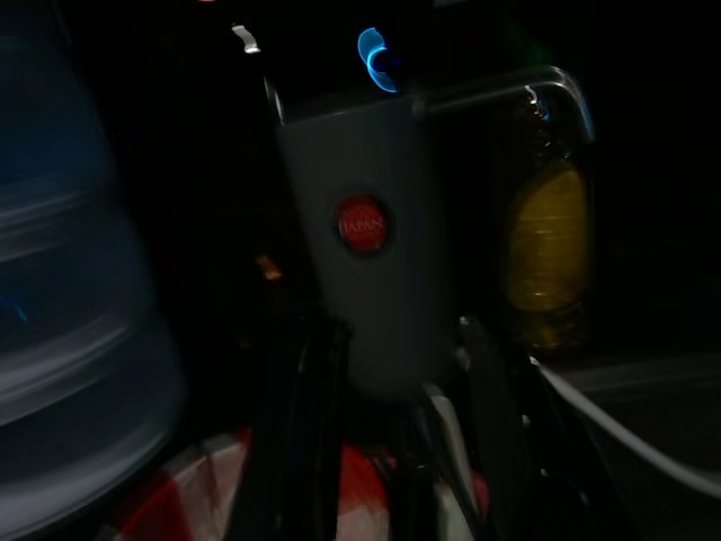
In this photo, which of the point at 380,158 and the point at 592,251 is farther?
the point at 592,251

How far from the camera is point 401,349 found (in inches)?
14.07

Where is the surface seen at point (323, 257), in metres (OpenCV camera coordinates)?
(-0.030, -0.009, 0.340)

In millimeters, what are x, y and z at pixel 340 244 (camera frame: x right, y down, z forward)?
(-17, -19, 327)

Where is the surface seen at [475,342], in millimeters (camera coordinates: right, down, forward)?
(23, 15, 95)

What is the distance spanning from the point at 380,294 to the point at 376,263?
2.5cm

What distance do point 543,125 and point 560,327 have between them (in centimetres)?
18.5

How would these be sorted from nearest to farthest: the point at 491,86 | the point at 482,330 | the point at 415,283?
the point at 482,330
the point at 491,86
the point at 415,283

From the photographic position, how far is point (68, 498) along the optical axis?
32.3 cm

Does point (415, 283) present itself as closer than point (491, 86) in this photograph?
No

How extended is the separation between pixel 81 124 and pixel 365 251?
23.5 centimetres

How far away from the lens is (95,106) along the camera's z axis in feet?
1.162

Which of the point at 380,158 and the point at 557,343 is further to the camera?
the point at 557,343

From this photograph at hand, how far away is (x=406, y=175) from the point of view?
1.028 ft

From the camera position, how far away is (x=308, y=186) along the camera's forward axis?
32.1 centimetres

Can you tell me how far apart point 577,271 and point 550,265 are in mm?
25

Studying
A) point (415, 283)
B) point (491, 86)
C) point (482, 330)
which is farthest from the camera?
point (415, 283)

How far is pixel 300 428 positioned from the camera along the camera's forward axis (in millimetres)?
67

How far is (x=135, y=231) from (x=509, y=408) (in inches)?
15.76

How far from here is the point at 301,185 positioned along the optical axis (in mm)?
324

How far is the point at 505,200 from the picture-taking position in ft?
1.279

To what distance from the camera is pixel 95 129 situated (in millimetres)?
348

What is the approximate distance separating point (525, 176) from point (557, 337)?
155mm
